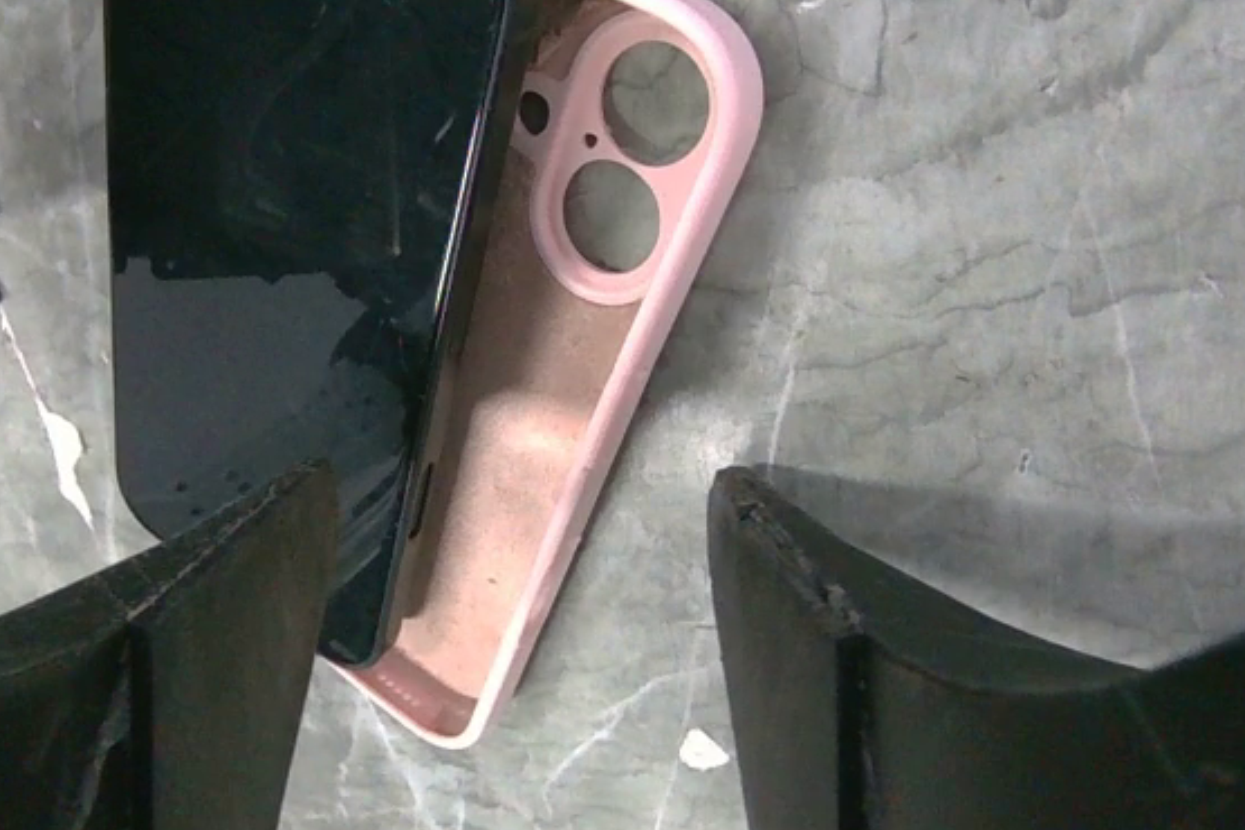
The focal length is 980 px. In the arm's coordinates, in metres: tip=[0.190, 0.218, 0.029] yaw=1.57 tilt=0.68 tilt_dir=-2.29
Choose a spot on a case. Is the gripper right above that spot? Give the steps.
Case: pixel (573, 321)
Going straight down, the gripper lands at: (568, 445)
Gap right in the image ≈ -0.001 m
Gap up in the image ≈ 0.019 m
Image right, in the arm's axes = (cos(yaw), sin(yaw)) = (cos(1.57), sin(1.57)) = (0.001, 1.000)
Image up, in the arm's axes = (-sin(yaw), cos(yaw)) = (-1.000, 0.001)
Move = gap right × image right + gap up × image up = -0.001 × (0.001, 1.000) + 0.019 × (-1.000, 0.001) = (-0.019, -0.001) m
Goal = tip + move = (0.190, 0.218) + (-0.019, -0.001) = (0.171, 0.217) m
Length of the move = √((-0.019)² + (-0.001)²) = 0.019 m
Lined up (within 0.02 m)? 0.019 < 0.02, so yes
